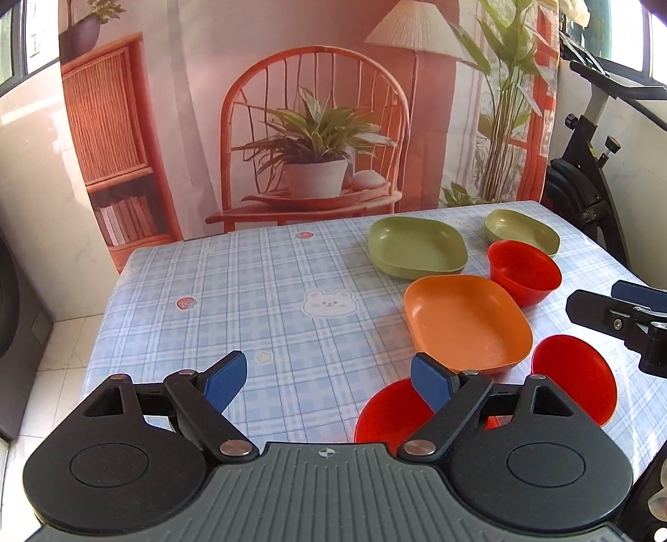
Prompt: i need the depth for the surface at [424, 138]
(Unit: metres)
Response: 0.655 metres from the camera.

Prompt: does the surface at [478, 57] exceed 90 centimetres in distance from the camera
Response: No

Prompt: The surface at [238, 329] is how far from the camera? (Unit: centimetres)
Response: Its depth is about 35.4 centimetres.

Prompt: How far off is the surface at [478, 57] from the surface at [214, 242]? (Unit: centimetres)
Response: They're about 72.0 centimetres apart.

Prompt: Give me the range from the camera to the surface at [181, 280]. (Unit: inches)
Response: Its depth is about 16.8 inches.

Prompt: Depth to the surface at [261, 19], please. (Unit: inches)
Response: Roughly 16.3 inches from the viewpoint.

